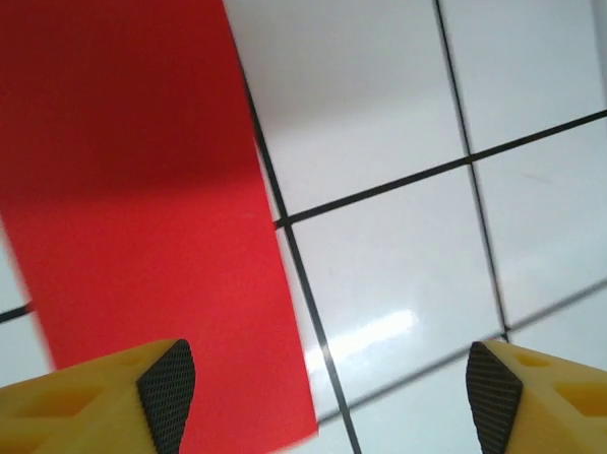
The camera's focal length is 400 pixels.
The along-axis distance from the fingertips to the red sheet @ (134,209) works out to 0.07 m.
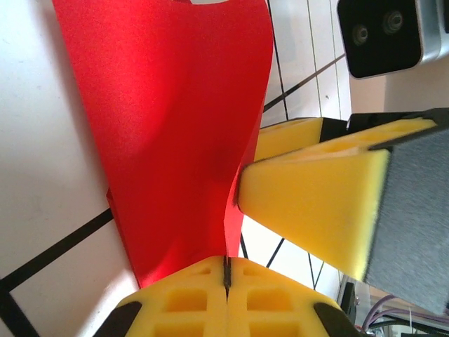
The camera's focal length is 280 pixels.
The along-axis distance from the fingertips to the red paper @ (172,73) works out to 0.04 m.
